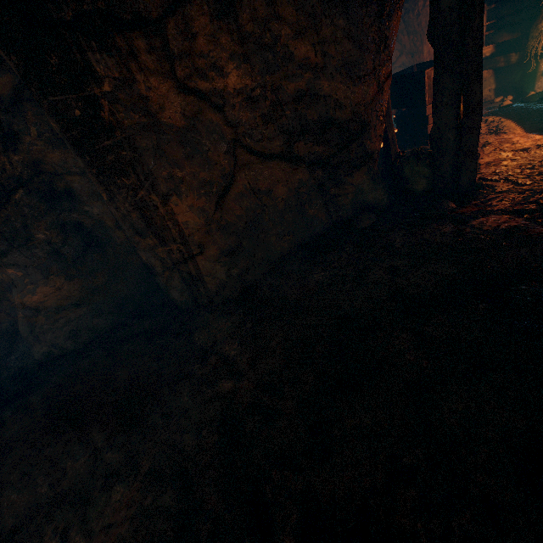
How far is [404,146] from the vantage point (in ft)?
22.9

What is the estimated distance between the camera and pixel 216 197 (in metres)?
3.67

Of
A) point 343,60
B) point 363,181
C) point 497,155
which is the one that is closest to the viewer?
point 343,60

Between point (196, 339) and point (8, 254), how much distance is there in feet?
11.0

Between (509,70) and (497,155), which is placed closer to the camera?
(497,155)

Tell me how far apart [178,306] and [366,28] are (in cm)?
464

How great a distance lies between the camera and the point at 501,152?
5016 millimetres

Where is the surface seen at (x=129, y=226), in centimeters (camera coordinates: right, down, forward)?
(-189, -60, 361)

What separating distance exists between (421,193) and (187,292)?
13.8 ft

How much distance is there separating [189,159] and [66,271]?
10.5 feet

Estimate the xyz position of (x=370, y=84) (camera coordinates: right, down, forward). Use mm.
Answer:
(1334, -2525, 3664)

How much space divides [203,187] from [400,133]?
252 inches

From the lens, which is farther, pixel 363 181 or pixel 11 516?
pixel 363 181

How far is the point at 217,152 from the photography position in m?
3.50

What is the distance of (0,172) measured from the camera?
3811mm

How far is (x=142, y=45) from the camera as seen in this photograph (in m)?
2.73

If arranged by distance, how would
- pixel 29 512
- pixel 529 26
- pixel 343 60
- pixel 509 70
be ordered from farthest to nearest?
pixel 509 70 → pixel 529 26 → pixel 343 60 → pixel 29 512

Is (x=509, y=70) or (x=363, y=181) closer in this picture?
(x=363, y=181)

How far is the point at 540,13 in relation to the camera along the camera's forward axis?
5.64m

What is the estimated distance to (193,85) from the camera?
10.1ft

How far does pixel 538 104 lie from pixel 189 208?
8.05 m

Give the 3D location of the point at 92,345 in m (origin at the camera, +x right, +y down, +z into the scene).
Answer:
(-2.89, 1.20, 4.40)

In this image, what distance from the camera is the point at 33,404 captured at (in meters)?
3.43
